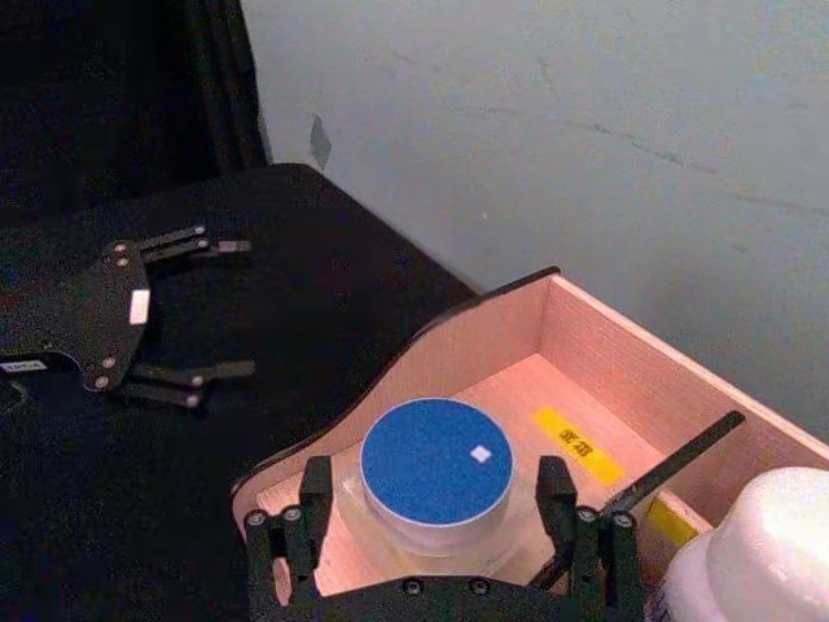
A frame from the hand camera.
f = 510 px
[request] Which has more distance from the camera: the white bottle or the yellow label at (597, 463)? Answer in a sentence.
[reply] The farther one is the yellow label.
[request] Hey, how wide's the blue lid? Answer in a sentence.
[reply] It measures about 4.6 cm.
